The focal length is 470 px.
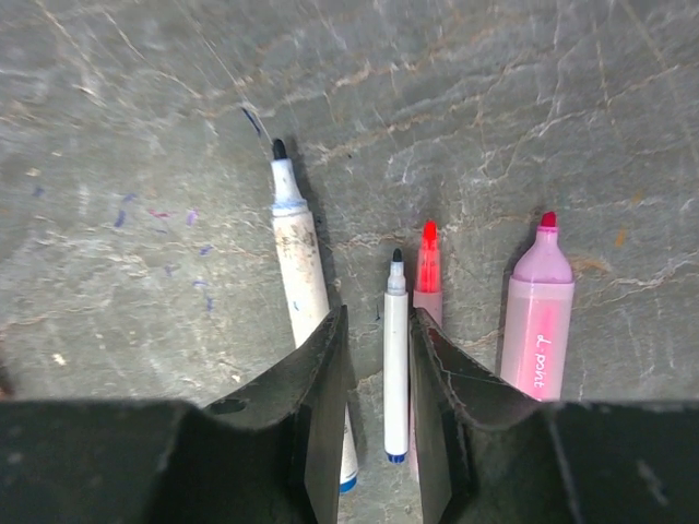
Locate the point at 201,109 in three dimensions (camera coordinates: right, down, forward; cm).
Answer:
(-5.3, -5.5, 17.5)

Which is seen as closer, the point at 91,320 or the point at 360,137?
the point at 360,137

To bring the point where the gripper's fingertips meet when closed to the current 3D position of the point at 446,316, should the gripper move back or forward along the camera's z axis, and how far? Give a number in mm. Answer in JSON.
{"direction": "forward", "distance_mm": 35}

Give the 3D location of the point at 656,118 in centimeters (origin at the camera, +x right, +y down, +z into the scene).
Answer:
(11.2, -5.2, 16.3)

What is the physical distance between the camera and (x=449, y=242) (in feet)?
0.583

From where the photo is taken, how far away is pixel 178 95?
17.4 cm

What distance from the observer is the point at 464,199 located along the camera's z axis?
0.174 metres

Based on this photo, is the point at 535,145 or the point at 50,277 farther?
the point at 50,277

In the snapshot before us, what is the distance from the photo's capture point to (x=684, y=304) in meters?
0.176

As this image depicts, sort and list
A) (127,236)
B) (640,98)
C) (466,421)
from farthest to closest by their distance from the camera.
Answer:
(127,236)
(640,98)
(466,421)

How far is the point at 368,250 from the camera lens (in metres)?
0.181

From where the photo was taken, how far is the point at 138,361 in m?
0.198

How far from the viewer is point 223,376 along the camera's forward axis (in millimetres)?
196

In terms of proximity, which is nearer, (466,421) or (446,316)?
(466,421)

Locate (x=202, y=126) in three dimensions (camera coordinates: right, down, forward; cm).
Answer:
(-5.3, -5.0, 17.6)

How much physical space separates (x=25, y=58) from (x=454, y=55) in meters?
0.153

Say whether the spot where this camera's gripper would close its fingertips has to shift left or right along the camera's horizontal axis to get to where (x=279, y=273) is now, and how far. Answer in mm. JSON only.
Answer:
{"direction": "left", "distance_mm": 36}

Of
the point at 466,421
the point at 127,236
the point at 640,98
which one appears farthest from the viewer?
the point at 127,236

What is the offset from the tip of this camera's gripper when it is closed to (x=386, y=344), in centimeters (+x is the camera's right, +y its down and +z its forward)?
(0.5, 1.5, 3.3)

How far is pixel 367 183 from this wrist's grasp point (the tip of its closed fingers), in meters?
0.053

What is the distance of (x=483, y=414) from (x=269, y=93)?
5.58 inches

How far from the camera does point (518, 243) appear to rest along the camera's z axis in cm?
17.6

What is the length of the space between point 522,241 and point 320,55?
0.330ft

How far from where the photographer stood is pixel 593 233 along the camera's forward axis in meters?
0.173

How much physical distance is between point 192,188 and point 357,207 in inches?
2.44

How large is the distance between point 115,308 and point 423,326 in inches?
5.23

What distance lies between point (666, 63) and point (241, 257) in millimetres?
170
